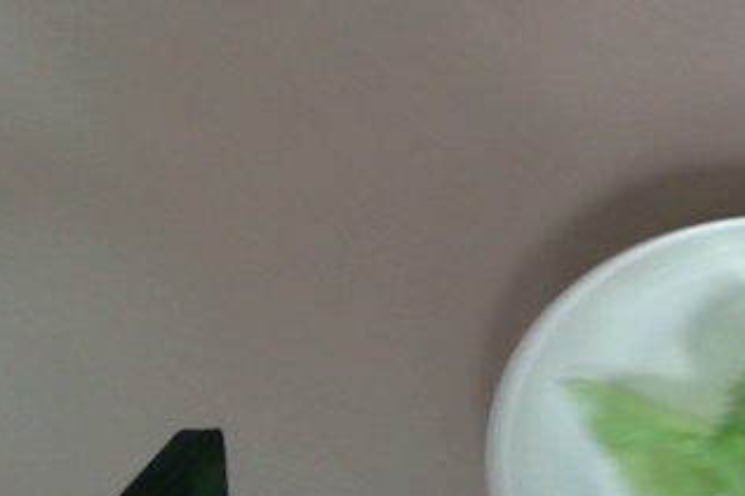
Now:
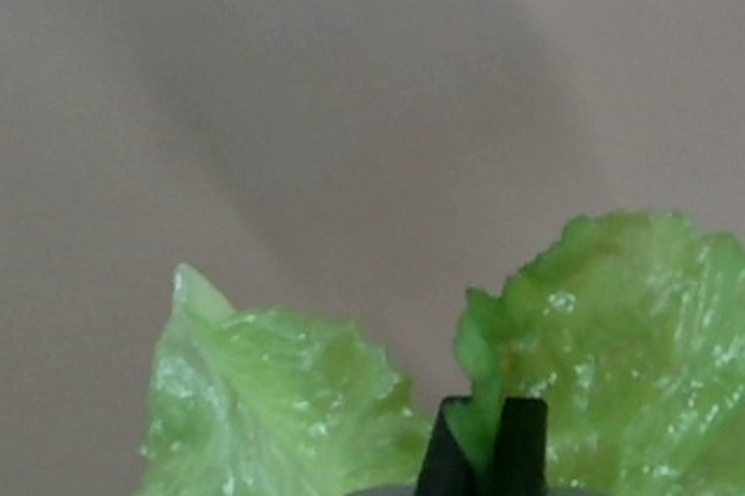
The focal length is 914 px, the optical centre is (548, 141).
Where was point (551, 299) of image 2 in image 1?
moved
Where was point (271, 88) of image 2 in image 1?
out of view
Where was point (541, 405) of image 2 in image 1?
on the gripper
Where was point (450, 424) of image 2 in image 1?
on the gripper
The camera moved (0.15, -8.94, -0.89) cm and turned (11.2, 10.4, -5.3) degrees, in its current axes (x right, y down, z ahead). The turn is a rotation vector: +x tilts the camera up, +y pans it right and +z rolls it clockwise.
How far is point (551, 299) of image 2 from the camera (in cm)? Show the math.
Same point in image 1: it moved, so can't triangulate
Depth by eye ≈ 16.1 cm
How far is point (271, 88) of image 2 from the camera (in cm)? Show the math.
Same point in image 1: out of view, so can't triangulate
Depth by eye ≈ 34.1 cm
